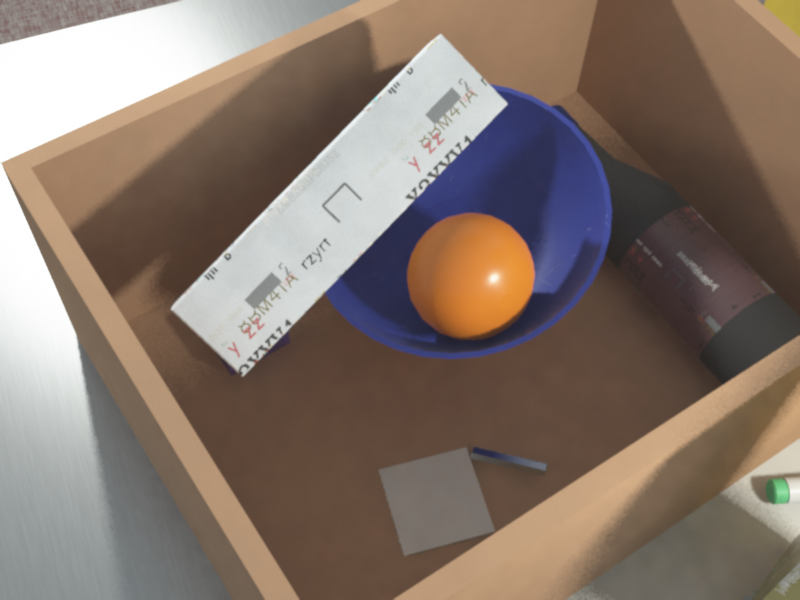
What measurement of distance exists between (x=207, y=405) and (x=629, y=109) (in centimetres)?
34.6

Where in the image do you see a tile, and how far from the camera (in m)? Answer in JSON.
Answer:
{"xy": [436, 502], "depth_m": 0.642}

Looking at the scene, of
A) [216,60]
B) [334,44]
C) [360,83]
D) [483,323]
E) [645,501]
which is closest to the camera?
[645,501]

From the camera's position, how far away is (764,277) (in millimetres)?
727

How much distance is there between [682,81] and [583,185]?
0.140 meters

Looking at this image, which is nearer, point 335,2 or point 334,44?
point 334,44

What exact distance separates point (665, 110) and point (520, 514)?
0.925 feet

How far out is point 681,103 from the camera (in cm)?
71.5

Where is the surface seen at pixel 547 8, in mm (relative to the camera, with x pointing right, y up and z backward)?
(93, 185, -713)

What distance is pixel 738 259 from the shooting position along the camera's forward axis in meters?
0.672

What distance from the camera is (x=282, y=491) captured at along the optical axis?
647mm

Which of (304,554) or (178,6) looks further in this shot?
(178,6)

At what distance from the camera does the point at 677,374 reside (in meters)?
0.693

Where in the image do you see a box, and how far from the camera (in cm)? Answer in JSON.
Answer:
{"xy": [339, 205], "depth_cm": 55.6}

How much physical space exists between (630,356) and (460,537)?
0.162 meters

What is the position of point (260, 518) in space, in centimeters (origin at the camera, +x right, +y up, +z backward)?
(-7.9, -12.4, -63.8)

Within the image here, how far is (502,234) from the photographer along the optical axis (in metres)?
0.575

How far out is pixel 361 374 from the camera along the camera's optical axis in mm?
688

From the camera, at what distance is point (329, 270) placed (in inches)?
21.96
